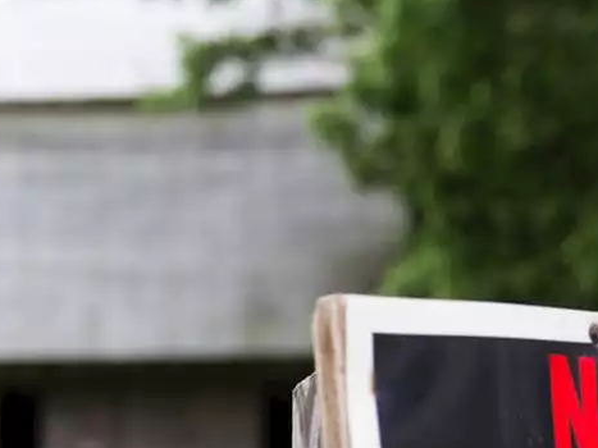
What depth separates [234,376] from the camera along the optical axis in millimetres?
18202

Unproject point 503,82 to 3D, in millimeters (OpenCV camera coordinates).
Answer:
(1423, -979, 10053)

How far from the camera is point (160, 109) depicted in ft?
52.0

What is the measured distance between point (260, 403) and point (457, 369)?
17.2 meters

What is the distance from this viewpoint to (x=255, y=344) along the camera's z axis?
17.2 meters

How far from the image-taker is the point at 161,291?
681 inches

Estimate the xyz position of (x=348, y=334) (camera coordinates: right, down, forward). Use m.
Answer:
(0.04, 0.08, 1.07)

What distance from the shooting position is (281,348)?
17174 mm

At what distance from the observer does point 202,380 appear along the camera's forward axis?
720 inches

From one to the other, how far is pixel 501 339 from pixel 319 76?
1605cm

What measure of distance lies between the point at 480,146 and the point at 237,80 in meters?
5.13

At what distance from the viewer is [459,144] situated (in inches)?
411

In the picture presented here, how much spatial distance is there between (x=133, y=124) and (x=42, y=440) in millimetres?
4444

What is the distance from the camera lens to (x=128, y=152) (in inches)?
684

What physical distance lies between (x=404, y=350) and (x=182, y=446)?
57.0 feet

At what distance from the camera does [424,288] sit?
441 inches

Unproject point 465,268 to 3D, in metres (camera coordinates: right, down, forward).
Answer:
(1.23, 0.34, 10.56)
